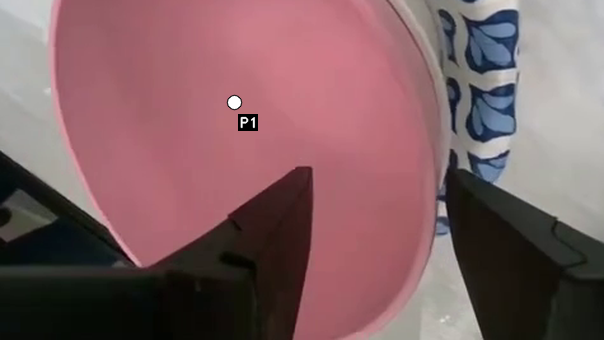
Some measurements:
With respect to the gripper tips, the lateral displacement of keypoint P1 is 57 mm to the left.
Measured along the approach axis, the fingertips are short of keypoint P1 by 74 mm.
